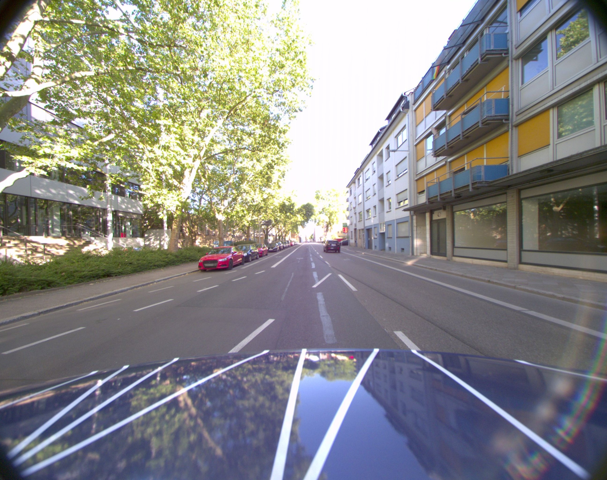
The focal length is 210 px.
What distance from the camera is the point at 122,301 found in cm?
673

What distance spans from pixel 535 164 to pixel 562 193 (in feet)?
5.16

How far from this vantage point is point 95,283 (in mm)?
8837

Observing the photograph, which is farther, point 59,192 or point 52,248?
point 59,192

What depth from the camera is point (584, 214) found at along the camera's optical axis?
41.6 feet

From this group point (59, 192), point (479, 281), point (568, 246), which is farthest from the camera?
point (59, 192)

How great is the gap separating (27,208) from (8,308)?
18.7m

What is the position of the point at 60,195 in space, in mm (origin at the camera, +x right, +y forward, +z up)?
(-21342, 18615, 4091)

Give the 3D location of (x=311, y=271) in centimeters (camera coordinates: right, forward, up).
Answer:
(34, 1141, -156)

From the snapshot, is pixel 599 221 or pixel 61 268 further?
pixel 599 221

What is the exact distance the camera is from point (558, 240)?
41.7ft

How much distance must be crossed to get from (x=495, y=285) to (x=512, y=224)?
3.63 m

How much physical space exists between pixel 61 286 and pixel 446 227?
61.4 ft

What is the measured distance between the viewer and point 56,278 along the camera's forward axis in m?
7.98

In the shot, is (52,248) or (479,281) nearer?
(479,281)

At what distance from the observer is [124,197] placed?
25.5m

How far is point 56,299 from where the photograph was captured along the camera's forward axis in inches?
265

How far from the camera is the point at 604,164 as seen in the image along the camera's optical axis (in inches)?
240

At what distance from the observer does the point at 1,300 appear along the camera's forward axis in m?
6.16

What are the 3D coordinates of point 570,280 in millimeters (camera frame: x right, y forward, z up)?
(8861, 7107, -1267)

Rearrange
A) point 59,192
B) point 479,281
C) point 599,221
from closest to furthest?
1. point 479,281
2. point 599,221
3. point 59,192

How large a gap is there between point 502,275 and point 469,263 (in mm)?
3265

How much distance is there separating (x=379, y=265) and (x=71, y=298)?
554 inches
